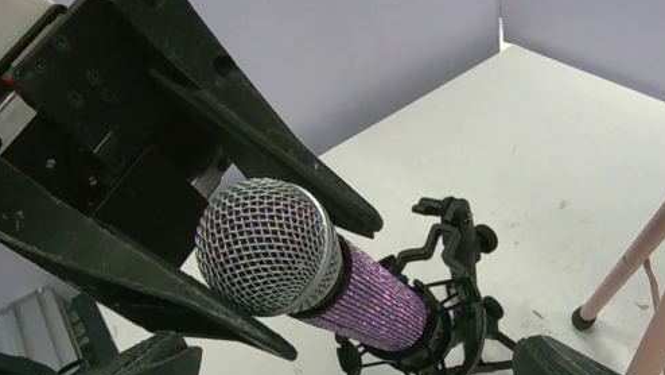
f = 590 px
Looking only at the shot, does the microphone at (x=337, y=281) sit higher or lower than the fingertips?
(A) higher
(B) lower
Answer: A
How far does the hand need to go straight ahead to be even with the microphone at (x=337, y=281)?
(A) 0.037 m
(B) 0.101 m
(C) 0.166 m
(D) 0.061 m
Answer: D
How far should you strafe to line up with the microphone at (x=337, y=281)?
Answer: left by 0.007 m
